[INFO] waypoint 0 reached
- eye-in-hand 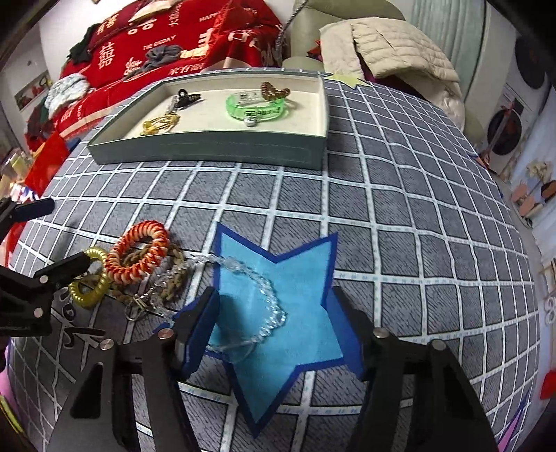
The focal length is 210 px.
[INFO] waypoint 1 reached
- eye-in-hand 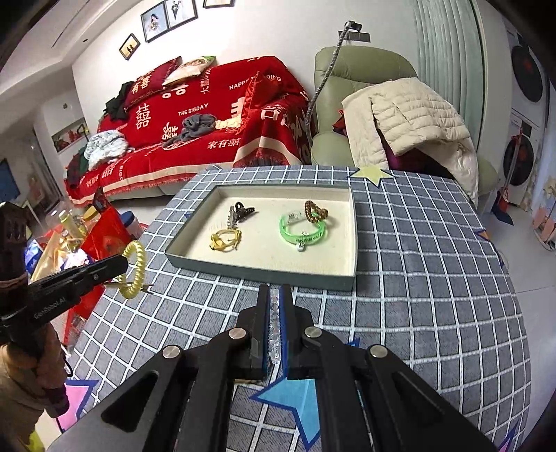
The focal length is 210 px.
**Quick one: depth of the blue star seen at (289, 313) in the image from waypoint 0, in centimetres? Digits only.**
12.0

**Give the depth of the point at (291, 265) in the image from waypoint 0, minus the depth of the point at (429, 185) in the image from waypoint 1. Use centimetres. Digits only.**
-28.0

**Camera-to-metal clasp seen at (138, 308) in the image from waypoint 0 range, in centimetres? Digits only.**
11.8

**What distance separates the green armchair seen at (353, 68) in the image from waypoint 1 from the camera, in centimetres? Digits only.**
92.8

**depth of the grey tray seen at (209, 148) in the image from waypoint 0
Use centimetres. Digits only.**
17.7

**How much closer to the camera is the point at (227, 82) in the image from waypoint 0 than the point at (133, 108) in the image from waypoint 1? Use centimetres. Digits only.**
128.5

